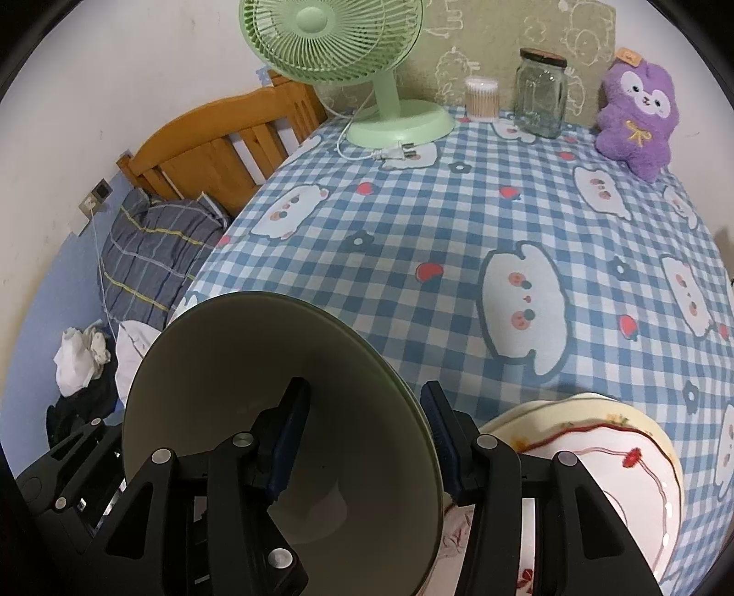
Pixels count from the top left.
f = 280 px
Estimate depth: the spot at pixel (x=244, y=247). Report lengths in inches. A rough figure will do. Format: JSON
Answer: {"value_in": 12}
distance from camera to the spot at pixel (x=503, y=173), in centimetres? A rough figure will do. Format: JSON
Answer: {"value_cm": 27}
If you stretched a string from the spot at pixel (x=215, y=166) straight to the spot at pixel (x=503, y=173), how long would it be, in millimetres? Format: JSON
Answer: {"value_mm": 772}
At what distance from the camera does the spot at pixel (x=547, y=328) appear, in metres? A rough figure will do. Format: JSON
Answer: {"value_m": 0.18}
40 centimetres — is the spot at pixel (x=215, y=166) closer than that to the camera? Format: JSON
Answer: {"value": false}
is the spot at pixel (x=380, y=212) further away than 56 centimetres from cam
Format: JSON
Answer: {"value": false}
